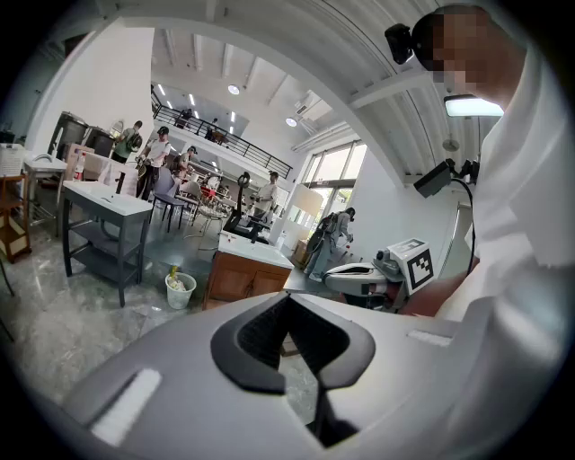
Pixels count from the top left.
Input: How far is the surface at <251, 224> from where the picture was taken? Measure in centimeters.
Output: It's roughly 206.5 cm from the lens.
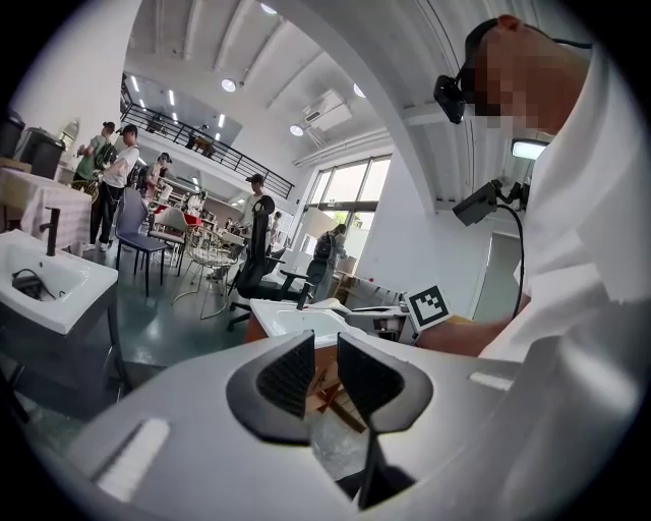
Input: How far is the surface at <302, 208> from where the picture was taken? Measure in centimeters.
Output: It's roughly 597.9 cm from the lens.
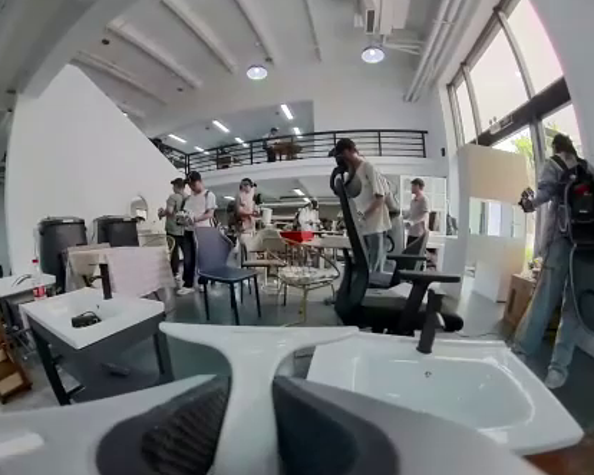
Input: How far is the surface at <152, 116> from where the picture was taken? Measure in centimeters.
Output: It's roughly 597.4 cm from the lens.
